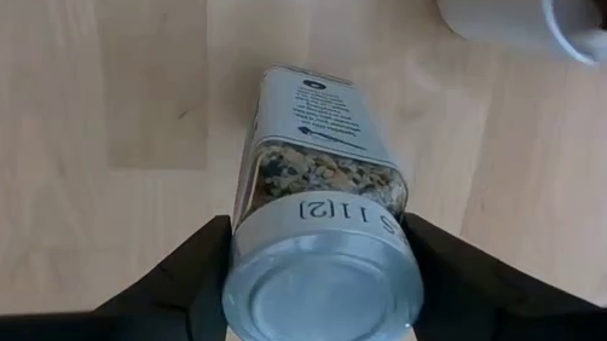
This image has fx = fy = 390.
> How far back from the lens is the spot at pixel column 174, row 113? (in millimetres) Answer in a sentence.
The distance between the lens and the spot at pixel column 174, row 113 is 180 mm.
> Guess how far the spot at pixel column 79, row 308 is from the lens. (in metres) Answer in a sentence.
Along the camera's viewing axis, the spot at pixel column 79, row 308 is 0.21 m out.
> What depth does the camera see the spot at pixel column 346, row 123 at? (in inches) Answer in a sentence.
The spot at pixel column 346, row 123 has a depth from the camera of 5 in.
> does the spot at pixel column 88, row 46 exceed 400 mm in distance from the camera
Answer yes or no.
no
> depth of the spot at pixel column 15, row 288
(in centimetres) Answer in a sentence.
The range from the camera to the spot at pixel column 15, row 288 is 20 cm.
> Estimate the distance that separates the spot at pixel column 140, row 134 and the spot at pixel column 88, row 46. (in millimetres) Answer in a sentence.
The 3D distance between the spot at pixel column 140, row 134 and the spot at pixel column 88, row 46 comes to 45 mm.
